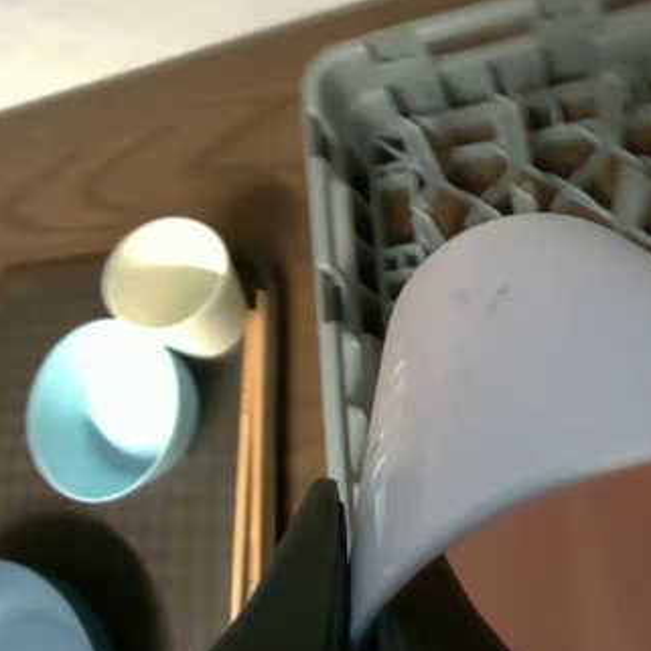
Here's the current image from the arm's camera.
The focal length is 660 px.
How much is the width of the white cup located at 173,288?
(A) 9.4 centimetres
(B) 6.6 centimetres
A
